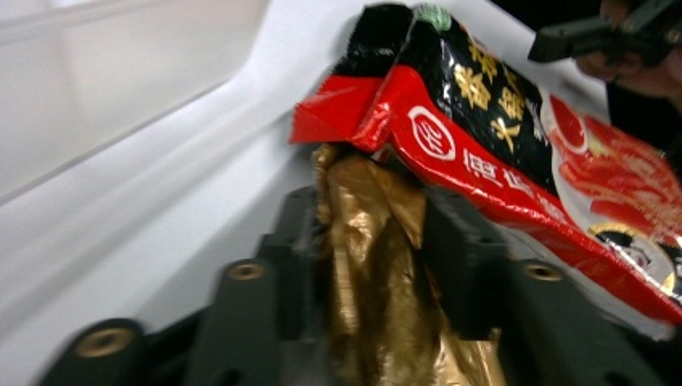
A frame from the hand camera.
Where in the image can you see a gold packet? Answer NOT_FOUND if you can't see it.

column 378, row 242

